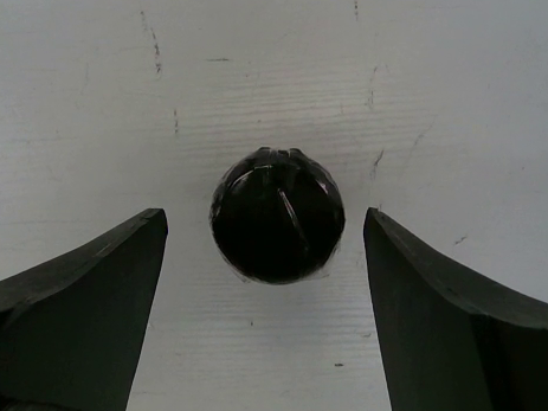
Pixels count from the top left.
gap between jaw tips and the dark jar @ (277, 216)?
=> 0.014 metres away.
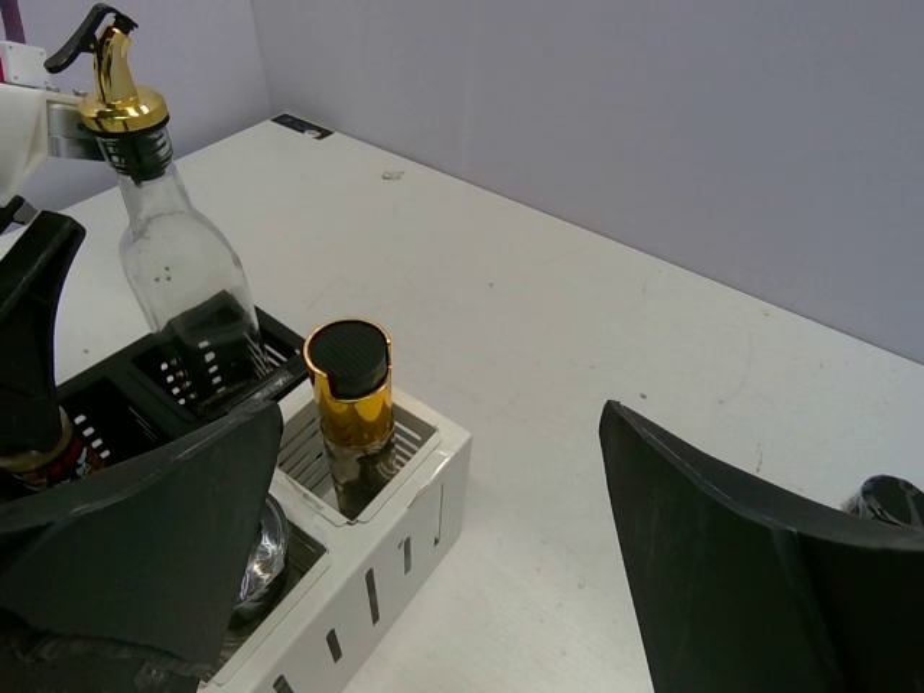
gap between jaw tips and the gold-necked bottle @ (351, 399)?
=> 0.144 metres away.
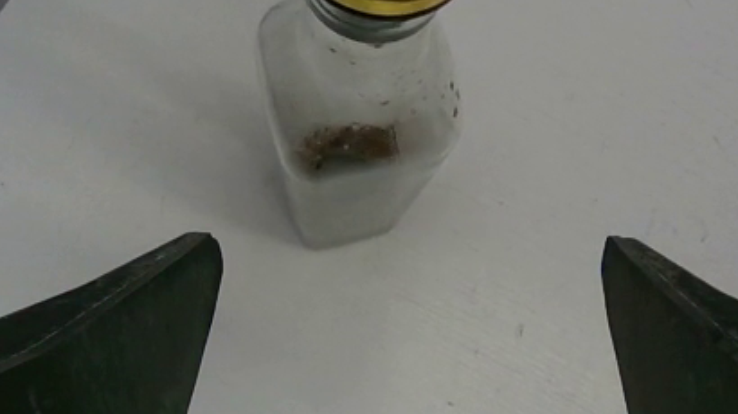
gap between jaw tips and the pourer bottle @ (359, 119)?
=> 0.045 metres away.
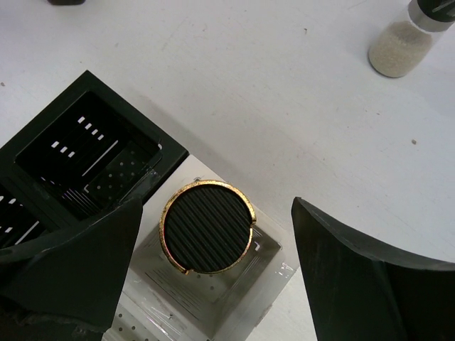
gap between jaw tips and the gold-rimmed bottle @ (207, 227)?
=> 0.026 metres away.
